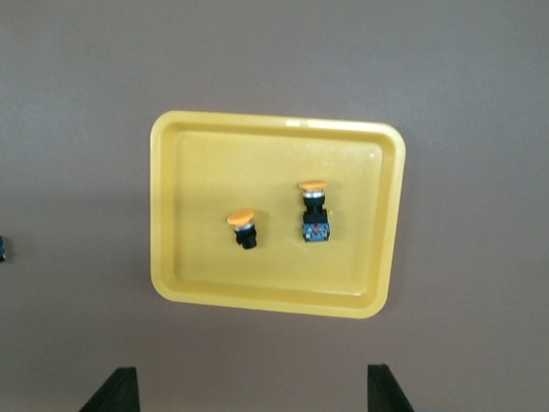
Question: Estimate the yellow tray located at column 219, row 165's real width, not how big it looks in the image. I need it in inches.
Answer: Approximately 13.1 inches

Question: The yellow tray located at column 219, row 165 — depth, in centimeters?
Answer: Approximately 54.3 centimeters

